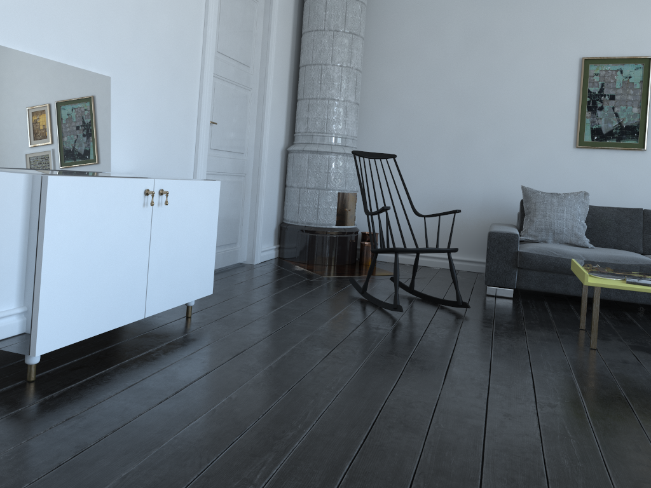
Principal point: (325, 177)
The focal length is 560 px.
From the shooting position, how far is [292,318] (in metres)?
3.10

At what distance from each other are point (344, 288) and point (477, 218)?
1.83m

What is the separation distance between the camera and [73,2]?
8.79ft

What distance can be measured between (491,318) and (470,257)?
6.21ft

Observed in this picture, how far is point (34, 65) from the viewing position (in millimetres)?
2471

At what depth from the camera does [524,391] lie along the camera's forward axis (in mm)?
2215

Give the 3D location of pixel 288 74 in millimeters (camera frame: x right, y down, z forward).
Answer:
(-348, -976, 5322)

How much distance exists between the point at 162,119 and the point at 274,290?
4.43ft

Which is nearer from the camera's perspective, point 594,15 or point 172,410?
point 172,410

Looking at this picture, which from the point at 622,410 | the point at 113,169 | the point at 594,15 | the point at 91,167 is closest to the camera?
the point at 622,410

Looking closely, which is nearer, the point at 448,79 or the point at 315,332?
the point at 315,332

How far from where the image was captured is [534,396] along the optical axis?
85.3 inches

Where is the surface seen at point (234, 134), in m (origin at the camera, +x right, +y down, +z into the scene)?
(-0.73, -0.34, 4.46)

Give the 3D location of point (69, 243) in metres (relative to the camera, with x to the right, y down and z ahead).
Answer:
(-0.91, 0.24, 1.99)

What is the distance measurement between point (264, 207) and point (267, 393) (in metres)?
3.04

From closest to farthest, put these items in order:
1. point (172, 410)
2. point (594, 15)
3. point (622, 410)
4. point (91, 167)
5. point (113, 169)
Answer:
point (172, 410), point (622, 410), point (91, 167), point (113, 169), point (594, 15)

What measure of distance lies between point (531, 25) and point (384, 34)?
4.52ft

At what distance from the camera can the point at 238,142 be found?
453 cm

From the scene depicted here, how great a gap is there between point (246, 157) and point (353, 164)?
104cm

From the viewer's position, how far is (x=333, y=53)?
5.11 meters

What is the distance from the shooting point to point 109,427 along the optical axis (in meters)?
1.67

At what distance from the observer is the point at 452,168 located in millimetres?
5363
